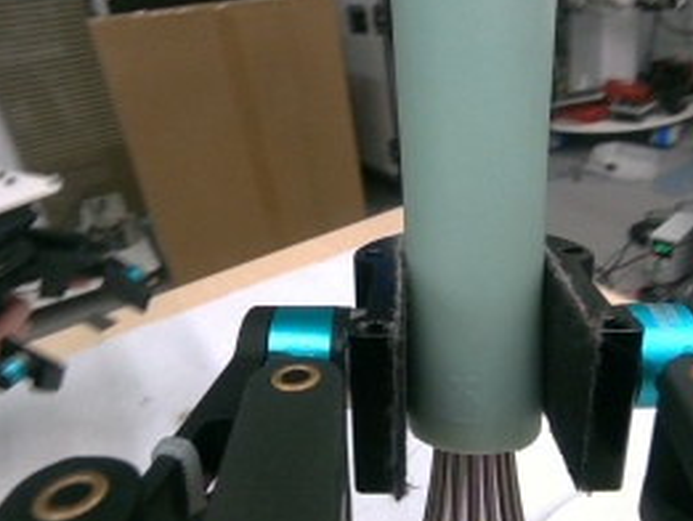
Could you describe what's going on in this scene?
A black robotic gripper with bright blue metal parts is holding a smooth, pale green cylinder upright above a white tabletop with a wooden edge. Behind the table are a large brown cardboard panel and a cluttered room with cables and equipment. Part of another black mechanical device with blue accents is visible at the left.
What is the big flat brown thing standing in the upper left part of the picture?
A piece of cardboard
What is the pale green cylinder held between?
The two black gripper jaws
If you stretched a string from the spot at pixel column 126, row 203 straight to the green handle @ column 473, row 144, how long would it be?
2.68 m
Compare the depth of the green handle @ column 473, row 144 and the spot at pixel column 176, row 370. Which is farther?
The spot at pixel column 176, row 370
How far does the camera sit from the spot at pixel column 649, row 43?
2.92 m
